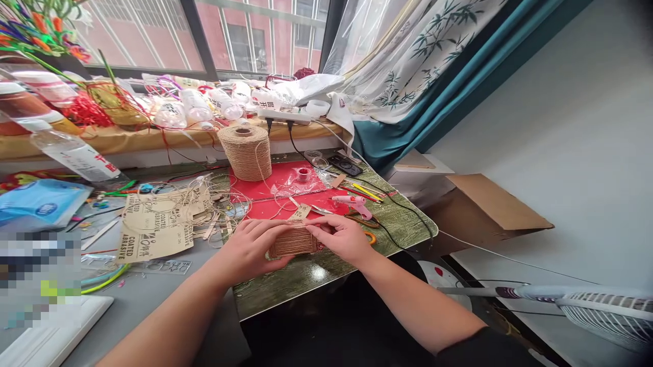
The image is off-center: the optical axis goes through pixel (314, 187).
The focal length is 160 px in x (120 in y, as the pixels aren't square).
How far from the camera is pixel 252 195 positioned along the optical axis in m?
0.489

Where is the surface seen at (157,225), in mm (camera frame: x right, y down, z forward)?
(-373, 121, 383)

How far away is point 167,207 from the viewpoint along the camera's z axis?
0.423m

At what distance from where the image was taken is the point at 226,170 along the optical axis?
572 millimetres

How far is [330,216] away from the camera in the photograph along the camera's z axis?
1.002ft

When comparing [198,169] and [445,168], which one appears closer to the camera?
[198,169]

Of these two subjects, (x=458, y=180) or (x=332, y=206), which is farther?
(x=458, y=180)

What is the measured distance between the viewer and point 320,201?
1.661ft

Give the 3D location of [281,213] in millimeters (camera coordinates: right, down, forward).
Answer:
(-94, 100, 458)

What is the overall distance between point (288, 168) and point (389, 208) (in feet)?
1.314

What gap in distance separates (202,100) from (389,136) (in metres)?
0.691

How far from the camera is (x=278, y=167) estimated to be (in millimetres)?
609

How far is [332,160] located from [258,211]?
39.1cm

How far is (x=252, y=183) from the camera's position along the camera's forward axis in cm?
52.9

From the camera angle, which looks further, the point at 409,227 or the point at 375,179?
the point at 375,179

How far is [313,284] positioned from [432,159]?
1.001 meters

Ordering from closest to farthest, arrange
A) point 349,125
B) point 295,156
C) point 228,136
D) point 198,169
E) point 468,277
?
point 228,136 < point 198,169 < point 349,125 < point 295,156 < point 468,277

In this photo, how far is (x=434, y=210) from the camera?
976mm

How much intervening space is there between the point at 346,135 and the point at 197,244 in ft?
2.133

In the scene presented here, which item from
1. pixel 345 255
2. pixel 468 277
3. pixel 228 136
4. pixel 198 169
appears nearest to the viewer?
pixel 345 255

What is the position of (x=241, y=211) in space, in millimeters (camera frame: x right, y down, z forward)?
(-205, 90, 451)

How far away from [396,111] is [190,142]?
0.745 metres

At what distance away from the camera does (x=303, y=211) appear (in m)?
0.465
